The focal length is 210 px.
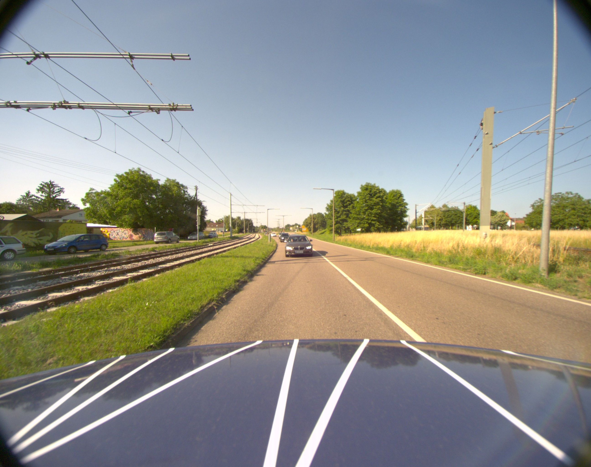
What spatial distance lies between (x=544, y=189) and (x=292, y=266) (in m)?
8.90

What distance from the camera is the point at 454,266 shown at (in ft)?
26.6

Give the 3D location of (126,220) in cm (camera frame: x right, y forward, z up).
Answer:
(-3325, 4050, 299)

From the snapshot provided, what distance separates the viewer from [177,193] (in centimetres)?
3953

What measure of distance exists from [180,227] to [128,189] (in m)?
11.7

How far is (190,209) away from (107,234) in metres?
16.4

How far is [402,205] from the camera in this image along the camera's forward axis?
140 ft

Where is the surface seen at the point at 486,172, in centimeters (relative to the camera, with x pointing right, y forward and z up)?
(931, 1015, 311)

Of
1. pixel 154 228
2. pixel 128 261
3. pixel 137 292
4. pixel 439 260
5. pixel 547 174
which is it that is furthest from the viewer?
pixel 154 228

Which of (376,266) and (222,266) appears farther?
(376,266)

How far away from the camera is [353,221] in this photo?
40891 millimetres

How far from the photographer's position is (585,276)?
18.0 feet

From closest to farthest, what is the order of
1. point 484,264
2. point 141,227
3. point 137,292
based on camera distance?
1. point 137,292
2. point 484,264
3. point 141,227

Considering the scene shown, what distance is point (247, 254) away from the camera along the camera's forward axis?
42.7ft

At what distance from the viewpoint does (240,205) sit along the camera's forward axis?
46.8m

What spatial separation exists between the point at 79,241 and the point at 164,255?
805 centimetres

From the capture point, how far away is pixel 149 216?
3696 centimetres

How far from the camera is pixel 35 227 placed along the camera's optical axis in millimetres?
21361

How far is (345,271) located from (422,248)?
6.79 m

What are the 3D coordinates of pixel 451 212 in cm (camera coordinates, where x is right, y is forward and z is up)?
(5531, 7409, 823)

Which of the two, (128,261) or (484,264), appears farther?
(128,261)

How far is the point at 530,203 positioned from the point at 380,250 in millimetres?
79077

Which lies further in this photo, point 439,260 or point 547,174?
point 439,260
